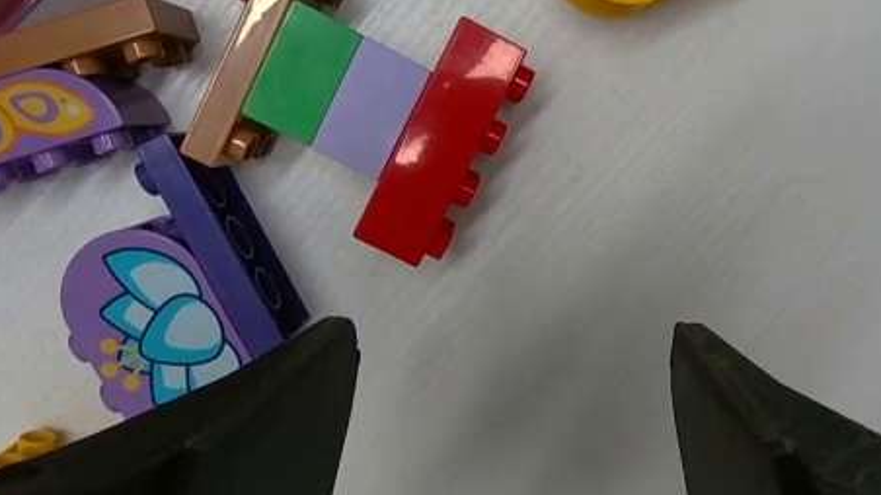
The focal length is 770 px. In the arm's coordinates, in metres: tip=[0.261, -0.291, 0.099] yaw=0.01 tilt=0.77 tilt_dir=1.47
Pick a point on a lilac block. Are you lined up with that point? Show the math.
Lilac block: at (381, 90)
Going straight down, the gripper lands at: (490, 271)
Gap right in the picture ≈ -0.029 m
Gap up in the picture ≈ 0.052 m
Picture right, in the arm's axes = (cos(yaw), sin(yaw)) = (cos(0.01), sin(0.01)) = (1.000, 0.010)
Picture up, in the arm's axes = (-sin(yaw), cos(yaw)) = (-0.010, 1.000)
Move = gap right × picture right + gap up × picture up = -0.029 × (1.000, 0.010) + 0.052 × (-0.010, 1.000) = (-0.030, 0.052) m
New position = tip + move = (0.261, -0.291) + (-0.030, 0.052) = (0.231, -0.239) m
Length of the move = √((-0.030)² + 0.052²) = 0.060 m
Lined up (within 0.02 m)? 0.060 ≥ 0.02, so no
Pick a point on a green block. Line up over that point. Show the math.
Green block: at (310, 55)
Going straight down, the gripper lands at: (490, 271)
Gap right in the picture ≈ -0.046 m
Gap up in the picture ≈ 0.060 m
Picture right, in the arm's axes = (cos(yaw), sin(yaw)) = (cos(0.01), sin(0.01)) = (1.000, 0.010)
Picture up, in the arm's axes = (-sin(yaw), cos(yaw)) = (-0.010, 1.000)
Move = gap right × picture right + gap up × picture up = -0.046 × (1.000, 0.010) + 0.060 × (-0.010, 1.000) = (-0.047, 0.060) m
New position = tip + move = (0.261, -0.291) + (-0.047, 0.060) = (0.214, -0.231) m
Length of the move = √((-0.047)² + 0.060²) = 0.076 m
Lined up already (within 0.02 m)? 0.076 ≥ 0.02, so no
